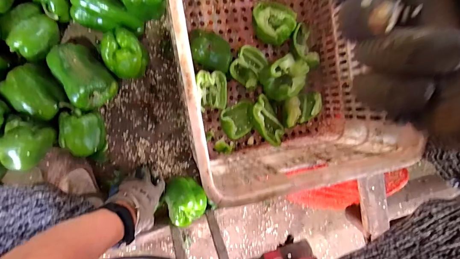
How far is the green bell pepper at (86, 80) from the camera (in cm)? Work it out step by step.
Edges: (56, 45), (104, 104)
Actual span ≈ 14.8 cm
Span in the image = √((104 - 56)² + (104 - 45)²) = 76 px
Focal length ≈ 280 px
Distance from the camera = focal length · actual span / span in the image = 280 · 14.8 / 76 = 54.5 cm
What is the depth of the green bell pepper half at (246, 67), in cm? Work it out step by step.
Edges: (259, 49), (239, 82)
Actual span ≈ 8.6 cm
Span in the image = √((259 - 239)² + (82 - 49)²) = 39 px
Distance from the camera = focal length · actual span / span in the image = 280 · 8.6 / 39 = 61.7 cm
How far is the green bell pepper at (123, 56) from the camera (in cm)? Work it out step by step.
Edges: (123, 27), (123, 79)
Actual span ≈ 10.4 cm
Span in the image = 79 - 27 = 52 px
Distance from the camera = focal length · actual span / span in the image = 280 · 10.4 / 52 = 56.0 cm
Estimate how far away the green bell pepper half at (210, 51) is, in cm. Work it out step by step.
Edges: (210, 31), (210, 70)
Actual span ≈ 8.5 cm
Span in the image = 70 - 31 = 39 px
Distance from the camera = focal length · actual span / span in the image = 280 · 8.5 / 39 = 61.0 cm
